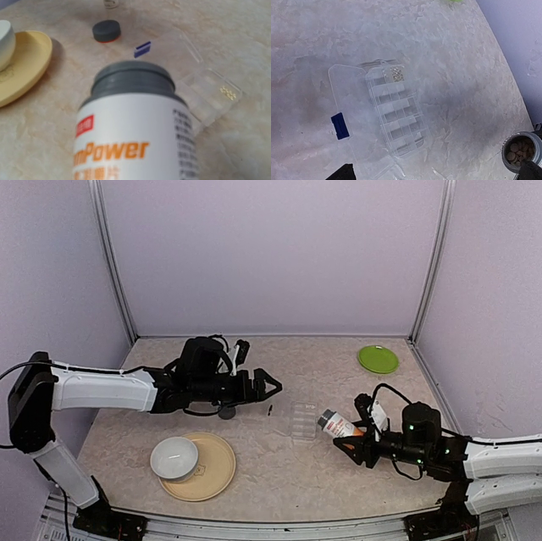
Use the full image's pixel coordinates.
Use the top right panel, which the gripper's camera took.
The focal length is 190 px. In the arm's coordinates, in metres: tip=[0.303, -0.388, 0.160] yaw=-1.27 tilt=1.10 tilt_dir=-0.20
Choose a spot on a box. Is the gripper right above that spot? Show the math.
Box: at (393, 108)
Spot straight below the gripper: (347, 166)
Error right in the image ≈ 0.060 m
Error up in the image ≈ 0.086 m
Image right, in the arm's axes = (cos(yaw), sin(yaw)) = (cos(-1.27), sin(-1.27)) = (0.296, -0.955)
Image up, in the arm's axes = (-sin(yaw), cos(yaw)) = (0.955, 0.296)
Move = error right · image right + error up · image up = 0.060 · (0.296, -0.955) + 0.086 · (0.955, 0.296) = (0.100, -0.032) m
Target = tip + move = (0.303, -0.388) + (0.100, -0.032) = (0.403, -0.420) m
Distance to move = √(0.100² + (-0.032)²) = 0.105 m
Lined up (within 0.02 m)? 0.105 ≥ 0.02, so no
